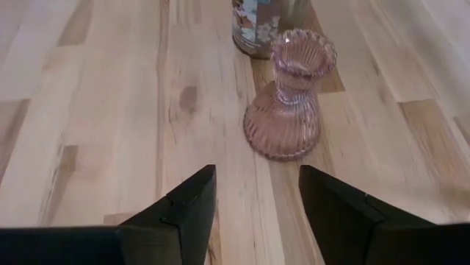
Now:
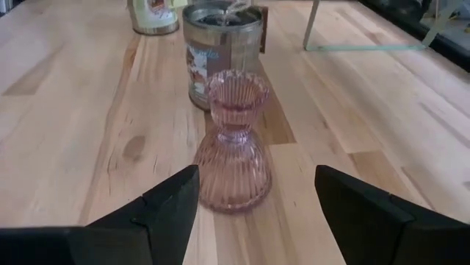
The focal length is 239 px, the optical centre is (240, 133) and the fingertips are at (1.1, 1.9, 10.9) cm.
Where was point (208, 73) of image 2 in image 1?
[257, 20]
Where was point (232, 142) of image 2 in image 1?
[289, 102]
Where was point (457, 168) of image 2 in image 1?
out of view
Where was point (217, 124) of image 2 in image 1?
[277, 84]
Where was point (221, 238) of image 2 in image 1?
[276, 183]
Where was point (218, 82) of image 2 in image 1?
[282, 44]
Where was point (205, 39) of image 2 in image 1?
out of view
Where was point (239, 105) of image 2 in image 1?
[303, 71]
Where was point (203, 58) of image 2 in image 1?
[253, 3]
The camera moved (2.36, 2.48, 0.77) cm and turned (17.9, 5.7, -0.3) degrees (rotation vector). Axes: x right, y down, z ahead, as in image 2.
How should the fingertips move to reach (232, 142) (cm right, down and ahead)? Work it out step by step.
Match in image 1: (289, 102)
Lens distortion: small
Corrected for the turn = (289, 102) rotated by (-17.9, -5.7, 0.3) degrees = (265, 177)
Shift in y = 177 - 142 = 35 px
Pixels from centre = 177 - 133 = 44 px
Depth = (focal length · move down - pixels from centre · move ahead) / shift = (239 · 2.48 - 44 · 0.77) / 35 = (592.72 - 33.88) / 35 = 558.84 / 35 = 16.0 cm
Right of the camera = (x - centre x) · depth / focal length = (232 - 240) · 16.0 / 239 = -0.5 cm
Down from the camera = (y - centre y) · depth / focal length = (142 - 133) · 16.0 / 239 = 0.6 cm
From the fingertips = (right, down, depth) - fingertips = (-0.5, 0.6, 16.0) - (1.1, 1.9, 10.9) = (-1.6, -1.3, 5.1) cm
Between the fingers? no
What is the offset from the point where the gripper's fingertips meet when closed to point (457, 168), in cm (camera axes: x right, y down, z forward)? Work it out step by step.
Match in image 1: out of view, so can't triangulate
Estimated depth ≈ 22.4 cm
Right of the camera ≈ 20.6 cm
Down from the camera ≈ 3.4 cm
From the fingertips = (right, down, depth) - fingertips = (20.6, 3.4, 22.4) - (1.1, 1.9, 10.9) = (19.5, 1.5, 11.5) cm
Between the fingers? no
